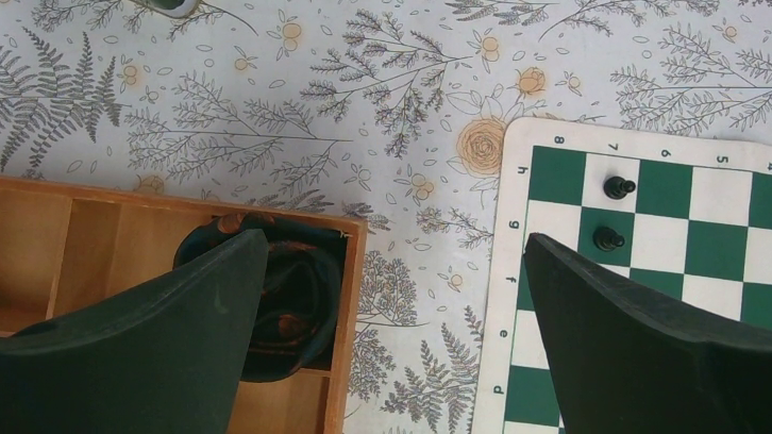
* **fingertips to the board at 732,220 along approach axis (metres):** 0.097
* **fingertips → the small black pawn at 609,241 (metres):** 0.205
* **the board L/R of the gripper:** right
